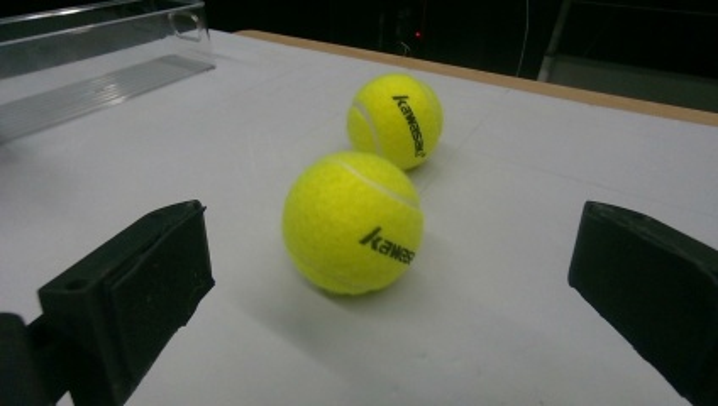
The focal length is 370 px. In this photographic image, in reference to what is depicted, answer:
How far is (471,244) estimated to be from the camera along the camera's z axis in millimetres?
214

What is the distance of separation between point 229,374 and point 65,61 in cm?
33.0

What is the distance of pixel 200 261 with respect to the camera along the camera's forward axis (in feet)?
0.275

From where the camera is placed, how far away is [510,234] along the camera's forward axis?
8.70 inches

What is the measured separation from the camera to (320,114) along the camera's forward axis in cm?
35.0

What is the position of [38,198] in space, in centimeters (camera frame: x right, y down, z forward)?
(-21.6, -0.3, 24.7)

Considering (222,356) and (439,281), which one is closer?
(222,356)

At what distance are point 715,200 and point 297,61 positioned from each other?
1.421ft

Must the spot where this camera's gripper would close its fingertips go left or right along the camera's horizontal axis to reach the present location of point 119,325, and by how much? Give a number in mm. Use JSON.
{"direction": "left", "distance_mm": 47}

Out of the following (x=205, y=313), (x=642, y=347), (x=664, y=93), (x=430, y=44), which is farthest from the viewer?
(x=430, y=44)

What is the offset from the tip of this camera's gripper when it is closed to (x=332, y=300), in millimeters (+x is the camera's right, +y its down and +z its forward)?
(-21, 42, 70)

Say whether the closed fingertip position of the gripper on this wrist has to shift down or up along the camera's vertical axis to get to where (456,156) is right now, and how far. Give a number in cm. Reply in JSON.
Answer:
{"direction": "up", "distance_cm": 4.3}

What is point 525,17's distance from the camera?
55.75 inches

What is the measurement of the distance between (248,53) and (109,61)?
19.0 cm

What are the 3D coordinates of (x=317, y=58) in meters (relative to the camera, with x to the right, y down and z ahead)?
(-0.054, -0.192, 0.488)

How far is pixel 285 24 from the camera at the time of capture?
132.2cm

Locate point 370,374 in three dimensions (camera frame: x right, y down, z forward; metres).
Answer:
(0.005, 0.072, 0.153)

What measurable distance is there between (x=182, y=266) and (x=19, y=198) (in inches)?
10.13

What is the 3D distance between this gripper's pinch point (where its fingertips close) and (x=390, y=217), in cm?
3.7

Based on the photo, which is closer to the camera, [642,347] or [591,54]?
[642,347]

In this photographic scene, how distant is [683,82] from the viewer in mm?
1245

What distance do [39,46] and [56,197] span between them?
5.91 inches

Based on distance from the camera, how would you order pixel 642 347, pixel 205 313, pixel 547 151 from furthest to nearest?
pixel 547 151 → pixel 205 313 → pixel 642 347

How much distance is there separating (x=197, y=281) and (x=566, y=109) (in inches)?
15.14

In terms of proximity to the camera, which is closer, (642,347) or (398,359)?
(642,347)

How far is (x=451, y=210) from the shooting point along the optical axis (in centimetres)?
23.8

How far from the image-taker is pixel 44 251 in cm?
20.8
